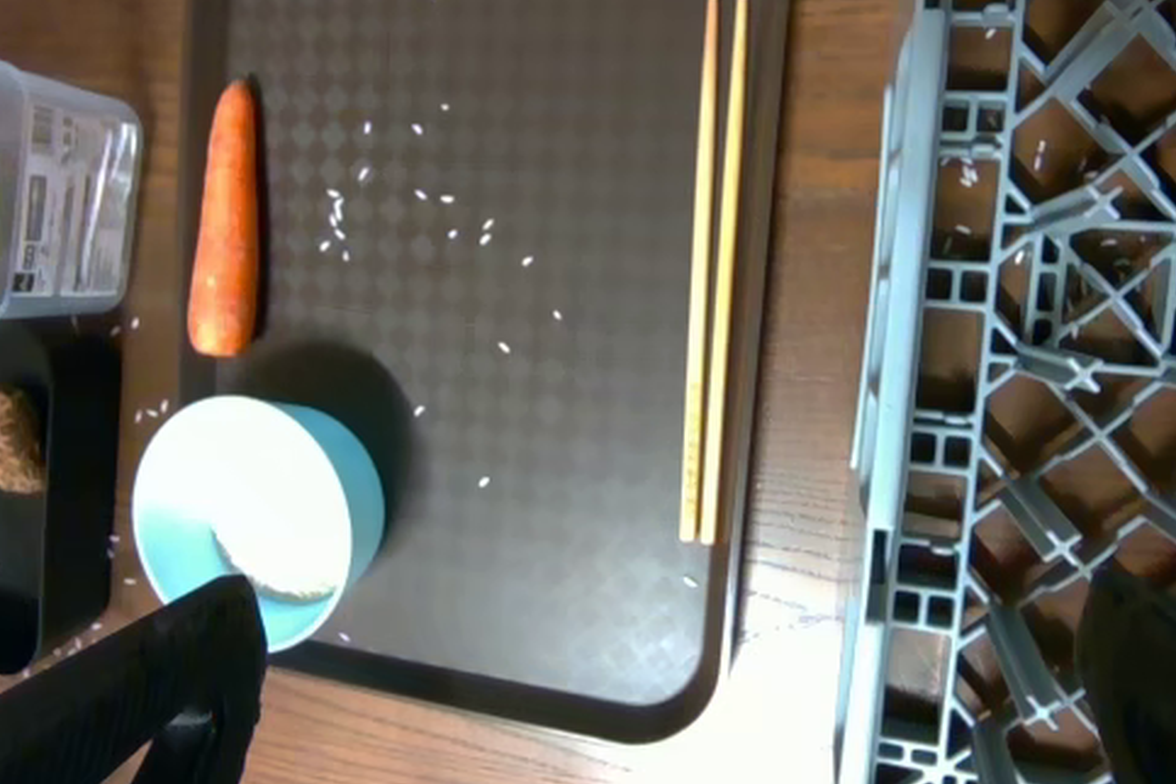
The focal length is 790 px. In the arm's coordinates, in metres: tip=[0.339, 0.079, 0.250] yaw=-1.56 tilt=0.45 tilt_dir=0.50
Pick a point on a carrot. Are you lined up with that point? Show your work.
Carrot: at (222, 305)
Where the gripper would land: (811, 411)
Offset right in the image ≈ -0.281 m
Offset up in the image ≈ 0.047 m
Image right, in the arm's axes = (cos(yaw), sin(yaw)) = (cos(-1.56), sin(-1.56)) = (0.011, -1.000)
Image up, in the arm's axes = (-sin(yaw), cos(yaw)) = (1.000, 0.011)
Move = offset right × image right + offset up × image up = -0.281 × (0.011, -1.000) + 0.047 × (1.000, 0.011) = (0.044, 0.282) m
Target = tip + move = (0.339, 0.079) + (0.044, 0.282) = (0.383, 0.361) m
Length of the move = √(0.044² + 0.282²) = 0.285 m
Lined up (within 0.02 m)? 0.285 ≥ 0.02, so no
